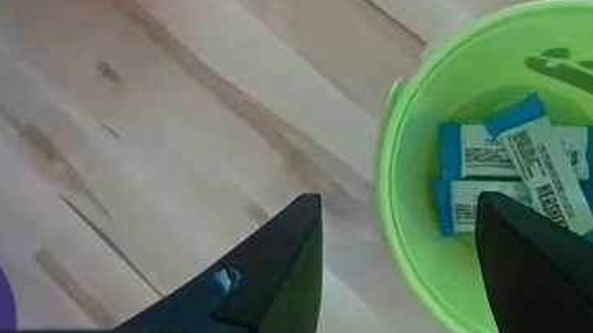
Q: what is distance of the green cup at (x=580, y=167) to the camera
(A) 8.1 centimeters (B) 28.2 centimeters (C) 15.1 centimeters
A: (B)
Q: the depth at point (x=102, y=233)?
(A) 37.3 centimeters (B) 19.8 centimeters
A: (A)
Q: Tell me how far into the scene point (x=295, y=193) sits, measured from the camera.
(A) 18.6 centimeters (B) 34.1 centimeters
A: (B)
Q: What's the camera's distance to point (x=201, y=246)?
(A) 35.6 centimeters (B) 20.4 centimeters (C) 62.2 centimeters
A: (A)
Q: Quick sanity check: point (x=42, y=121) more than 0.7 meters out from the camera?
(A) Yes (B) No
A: (B)
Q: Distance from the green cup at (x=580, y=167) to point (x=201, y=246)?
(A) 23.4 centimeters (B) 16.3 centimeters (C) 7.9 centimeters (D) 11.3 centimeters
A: (A)
